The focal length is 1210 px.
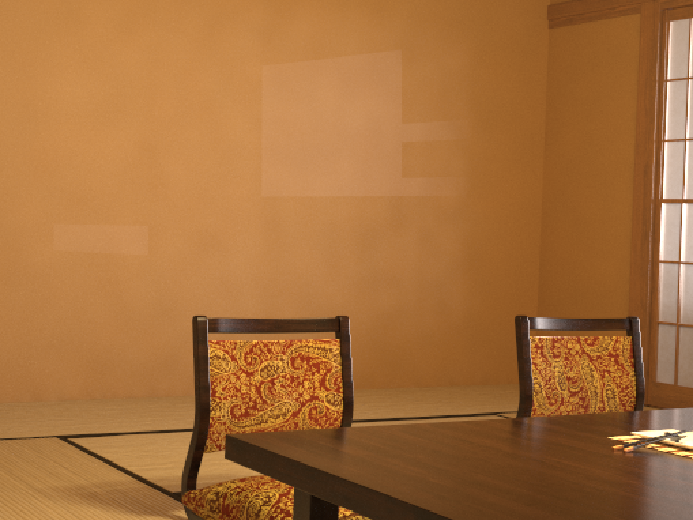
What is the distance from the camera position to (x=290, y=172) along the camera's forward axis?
5.76 m

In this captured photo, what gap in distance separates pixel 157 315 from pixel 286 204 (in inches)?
32.7

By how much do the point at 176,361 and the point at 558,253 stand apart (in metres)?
2.21

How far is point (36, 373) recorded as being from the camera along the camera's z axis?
514 centimetres

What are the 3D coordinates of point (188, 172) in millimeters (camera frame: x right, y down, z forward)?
(-720, -401, 5477)

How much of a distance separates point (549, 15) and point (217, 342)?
156 inches

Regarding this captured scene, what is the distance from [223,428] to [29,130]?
234 centimetres

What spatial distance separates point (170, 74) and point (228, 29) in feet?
1.20

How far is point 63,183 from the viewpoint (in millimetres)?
5164

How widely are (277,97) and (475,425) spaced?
319 centimetres

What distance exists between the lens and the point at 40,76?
16.7 feet

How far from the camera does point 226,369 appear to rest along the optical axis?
3.23 m

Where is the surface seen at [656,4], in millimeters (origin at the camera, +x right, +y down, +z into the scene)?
(1525, -1255, 5913)

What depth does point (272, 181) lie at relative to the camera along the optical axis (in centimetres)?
571

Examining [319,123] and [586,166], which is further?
[586,166]

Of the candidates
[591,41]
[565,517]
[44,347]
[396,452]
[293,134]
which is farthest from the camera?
[591,41]

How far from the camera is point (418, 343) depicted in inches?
244

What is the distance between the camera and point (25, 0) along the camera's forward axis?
16.5 ft

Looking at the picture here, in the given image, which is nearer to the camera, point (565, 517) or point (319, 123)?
point (565, 517)

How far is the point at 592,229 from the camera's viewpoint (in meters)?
6.28

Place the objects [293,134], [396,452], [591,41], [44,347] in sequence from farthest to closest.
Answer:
[591,41] > [293,134] > [44,347] > [396,452]

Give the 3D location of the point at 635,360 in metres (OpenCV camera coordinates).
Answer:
(0.95, 0.33, 4.00)

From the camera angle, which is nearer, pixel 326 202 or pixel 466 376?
pixel 326 202
